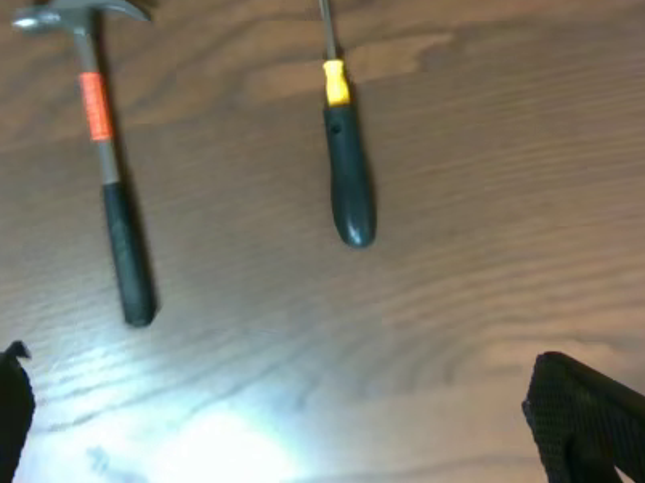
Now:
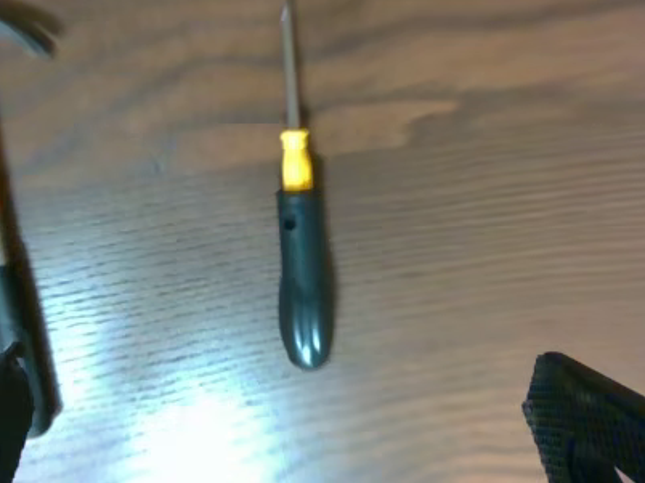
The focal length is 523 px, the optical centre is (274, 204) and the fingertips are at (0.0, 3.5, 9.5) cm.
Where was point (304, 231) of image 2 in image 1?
[347, 134]
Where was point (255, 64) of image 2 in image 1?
[300, 17]
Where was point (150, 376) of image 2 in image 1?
[232, 273]
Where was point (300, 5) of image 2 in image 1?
out of view
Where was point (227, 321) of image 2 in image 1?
[290, 220]
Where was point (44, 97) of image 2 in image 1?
[145, 54]
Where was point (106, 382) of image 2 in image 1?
[198, 282]
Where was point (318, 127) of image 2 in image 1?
[350, 60]
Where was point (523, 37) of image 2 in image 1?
out of view
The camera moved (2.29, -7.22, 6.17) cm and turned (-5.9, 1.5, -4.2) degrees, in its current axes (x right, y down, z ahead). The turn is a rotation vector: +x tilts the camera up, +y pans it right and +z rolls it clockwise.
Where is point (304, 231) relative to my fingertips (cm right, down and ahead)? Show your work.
Match in image 1: (347, 134)
Lens distortion: small
With the camera's turn undone = (347, 134) rotated by (5.9, -1.5, 4.2) degrees = (341, 84)
Parallax in y = 84 − 231 = -147 px
Pixels from centre = 84 − 204 = -120 px
Depth = (focal length × move down − pixels from centre × move ahead) ÷ parallax = (523 × (-7.22) − (-120) × 6.17) ÷ (-147) = (-3776.06 − (-740.4)) ÷ (-147) = -3035.66 ÷ (-147) = 20.7 cm
Right of the camera = (x − centre x) × depth ÷ focal length = (304 − 274) × 20.7 ÷ 523 = 1.2 cm
Down from the camera = (y − centre y) × depth ÷ focal length = (231 − 204) × 20.7 ÷ 523 = 1.1 cm
Offset = (right, down, depth) − fingertips = (1.2, 1.1, 20.7) − (0.0, 3.5, 9.5) = (1.2, -2.4, 11.2) cm
Between the fingers? no
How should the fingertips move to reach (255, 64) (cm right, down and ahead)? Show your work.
Match in image 1: (300, 17)
Lens distortion: small
With the camera's turn undone = (300, 17) rotated by (5.9, -1.5, 4.2) degrees = (303, -44)
Parallax in y = -44 − 64 = -108 px
Pixels from centre = -44 − 204 = -248 px
Depth = (focal length × move down − pixels from centre × move ahead) ÷ parallax = (523 × (-7.22) − (-248) × 6.17) ÷ (-108) = (-3776.06 − (-1530.16)) ÷ (-108) = -2245.9 ÷ (-108) = 20.8 cm
Right of the camera = (x − centre x) × depth ÷ focal length = (255 − 274) × 20.8 ÷ 523 = -0.8 cm
Down from the camera = (y − centre y) × depth ÷ focal length = (64 − 204) × 20.8 ÷ 523 = -5.6 cm
Offset = (right, down, depth) − fingertips = (-0.8, -5.6, 20.8) − (0.0, 3.5, 9.5) = (-0.8, -9.1, 11.3) cm
Between the fingers? no
